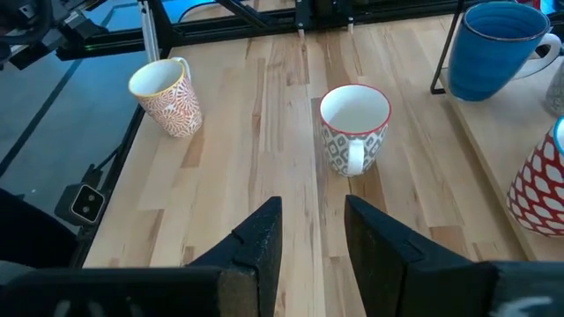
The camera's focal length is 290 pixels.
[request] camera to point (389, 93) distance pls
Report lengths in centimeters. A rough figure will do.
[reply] 49 cm
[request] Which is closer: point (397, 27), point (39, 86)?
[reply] Point (397, 27)
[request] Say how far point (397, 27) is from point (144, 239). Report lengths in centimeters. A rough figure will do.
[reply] 61 cm
